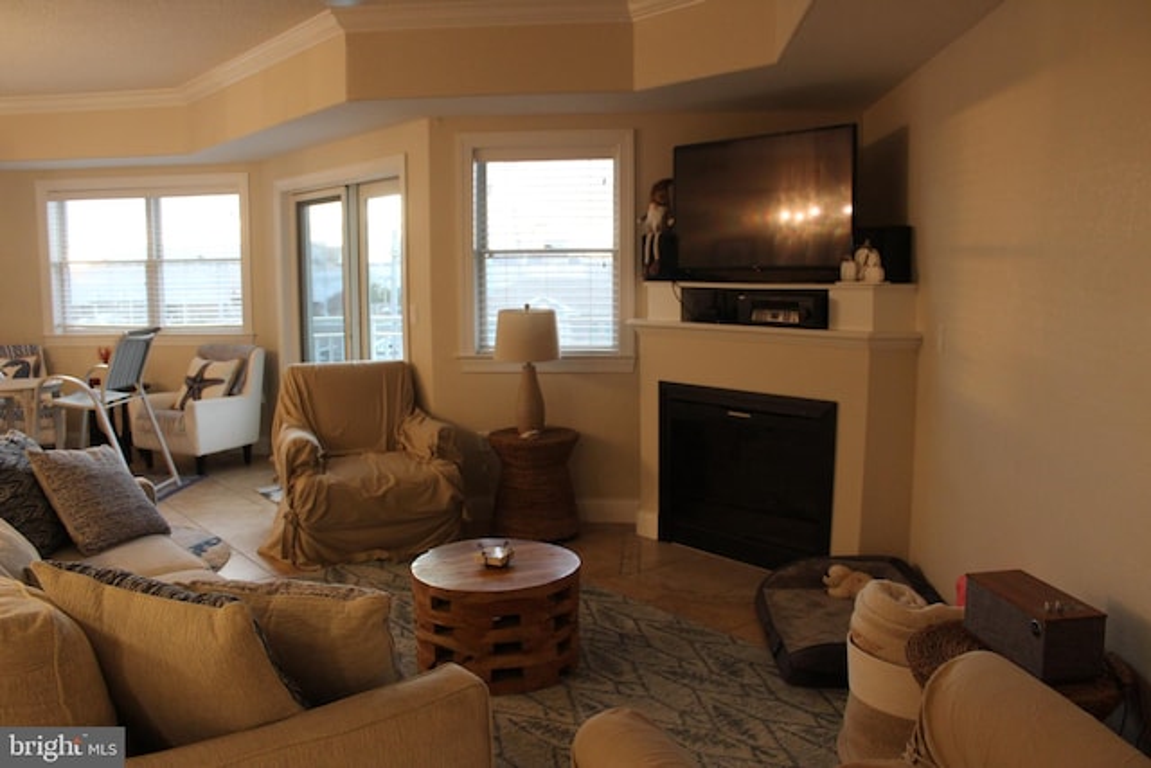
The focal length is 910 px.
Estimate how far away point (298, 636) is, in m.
1.604
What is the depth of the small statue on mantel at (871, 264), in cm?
383.8
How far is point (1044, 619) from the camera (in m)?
2.047
